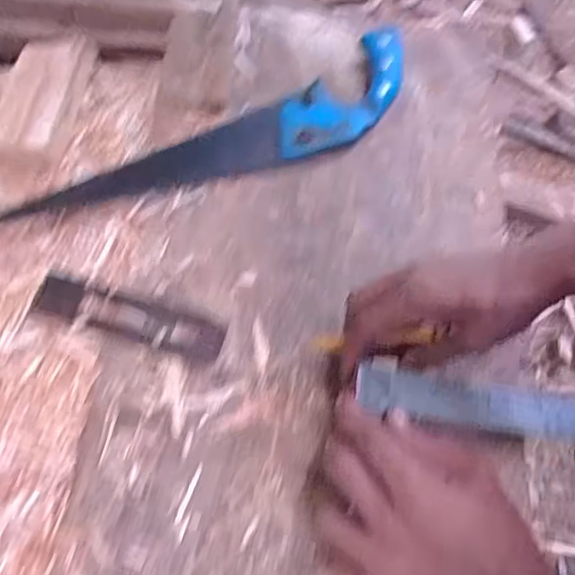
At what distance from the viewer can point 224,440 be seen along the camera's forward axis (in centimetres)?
45.5

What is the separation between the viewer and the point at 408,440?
375 millimetres

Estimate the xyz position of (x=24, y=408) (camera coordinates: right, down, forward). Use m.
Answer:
(-0.218, 0.099, 0.482)

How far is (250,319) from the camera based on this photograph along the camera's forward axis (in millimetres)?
492

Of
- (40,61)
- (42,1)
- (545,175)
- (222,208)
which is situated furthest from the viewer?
(545,175)

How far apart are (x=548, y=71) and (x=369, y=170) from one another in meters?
1.138

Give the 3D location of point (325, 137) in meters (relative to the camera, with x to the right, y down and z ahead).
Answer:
(0.038, -0.148, 0.549)

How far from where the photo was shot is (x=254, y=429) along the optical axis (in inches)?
17.95

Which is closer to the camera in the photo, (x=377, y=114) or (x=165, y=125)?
(x=377, y=114)

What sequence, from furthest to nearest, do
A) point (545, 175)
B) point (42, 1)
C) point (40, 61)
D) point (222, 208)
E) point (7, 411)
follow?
point (545, 175), point (42, 1), point (40, 61), point (222, 208), point (7, 411)

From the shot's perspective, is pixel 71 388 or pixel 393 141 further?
pixel 393 141

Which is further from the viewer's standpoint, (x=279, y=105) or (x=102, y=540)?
(x=279, y=105)

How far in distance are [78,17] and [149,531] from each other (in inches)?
23.65

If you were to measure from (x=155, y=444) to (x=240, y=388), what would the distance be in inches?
3.08

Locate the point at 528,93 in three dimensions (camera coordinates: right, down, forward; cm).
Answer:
(59.6, -47.9, 136.3)

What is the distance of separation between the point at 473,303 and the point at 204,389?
22.4cm

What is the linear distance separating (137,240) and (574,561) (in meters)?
1.025

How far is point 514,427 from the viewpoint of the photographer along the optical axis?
1155 mm

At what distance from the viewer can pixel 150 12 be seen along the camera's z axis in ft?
2.389

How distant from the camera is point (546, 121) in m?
1.346

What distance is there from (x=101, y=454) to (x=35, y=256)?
19.6 centimetres

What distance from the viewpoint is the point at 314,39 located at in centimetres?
61.9

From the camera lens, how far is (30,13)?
0.687 m
